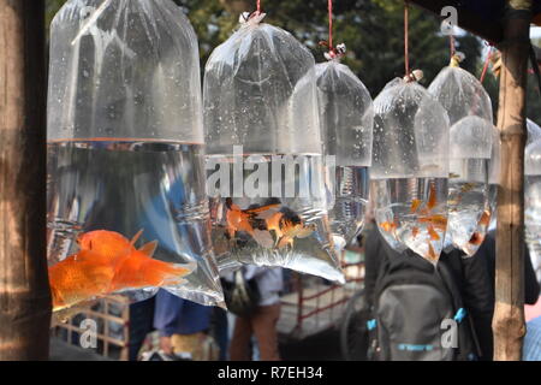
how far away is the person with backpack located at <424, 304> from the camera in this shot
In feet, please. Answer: 12.1 feet
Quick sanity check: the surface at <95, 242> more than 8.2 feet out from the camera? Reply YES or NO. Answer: NO
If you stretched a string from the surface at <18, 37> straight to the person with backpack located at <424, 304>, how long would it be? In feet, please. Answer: 8.6 feet
